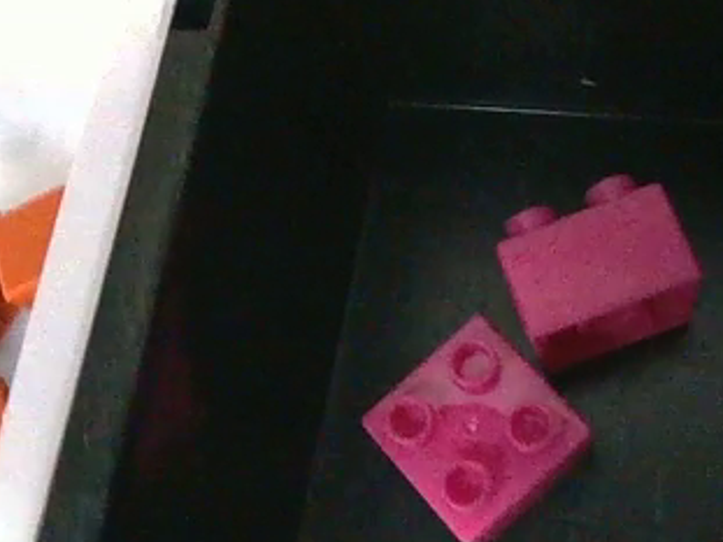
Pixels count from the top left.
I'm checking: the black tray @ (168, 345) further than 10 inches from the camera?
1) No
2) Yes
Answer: 1)
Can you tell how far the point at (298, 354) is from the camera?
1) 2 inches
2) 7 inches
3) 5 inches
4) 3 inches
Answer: 2)
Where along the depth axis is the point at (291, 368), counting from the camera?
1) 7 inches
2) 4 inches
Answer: 1)
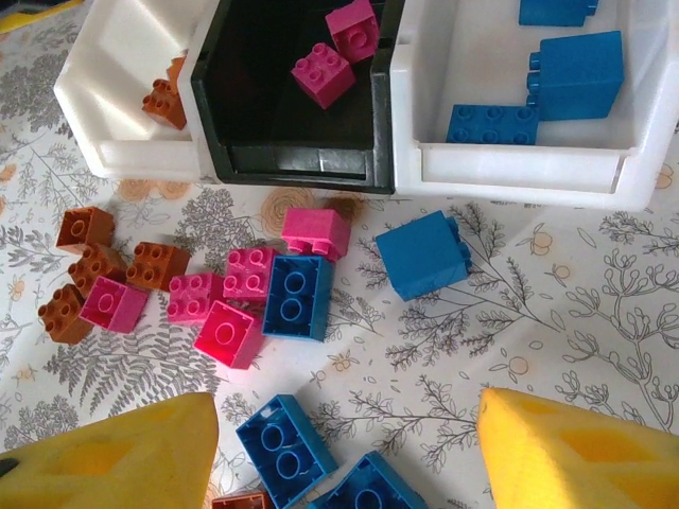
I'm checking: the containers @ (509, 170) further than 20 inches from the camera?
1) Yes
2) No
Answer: 2)
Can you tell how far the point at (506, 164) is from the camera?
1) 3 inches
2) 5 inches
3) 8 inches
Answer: 3)
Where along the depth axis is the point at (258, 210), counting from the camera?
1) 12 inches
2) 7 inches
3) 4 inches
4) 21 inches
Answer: 1)
